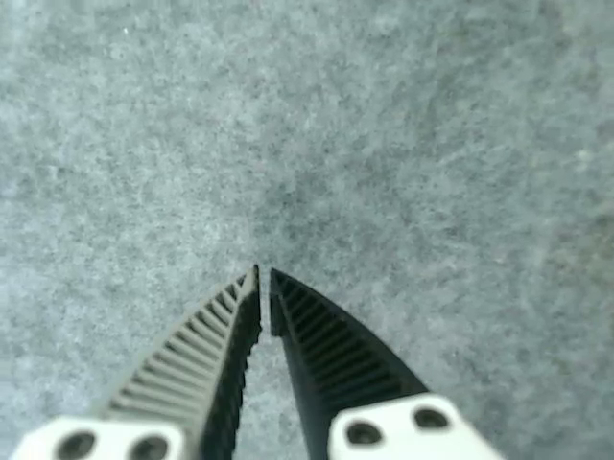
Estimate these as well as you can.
Farther one, the surface at <104, 21> or the surface at <553, 329>?
[1] the surface at <104, 21>
[2] the surface at <553, 329>
2

Determine whether the surface at <472, 104> is positioned at a distance of less than 0.07 m from the camera.
[1] Yes
[2] No
2

Under 0.048 m from the camera, the surface at <405, 428>?
[1] No
[2] Yes
1

The surface at <196, 405> and the surface at <472, 104>: distance?
[1] 0.100 m
[2] 0.280 m
[3] 0.168 m
[4] 0.466 m
1

I want the one farther from the camera, the surface at <196, 405> or the surface at <472, 140>.
[1] the surface at <196, 405>
[2] the surface at <472, 140>
2

Estimate the distance from the camera to the surface at <595, 146>.
[1] 0.027 m
[2] 0.120 m
[3] 0.012 m
[4] 0.057 m
2

Report the point-to-point distance between the surface at <553, 329> and the surface at <472, 140>.
[1] 0.065 m
[2] 0.040 m
1

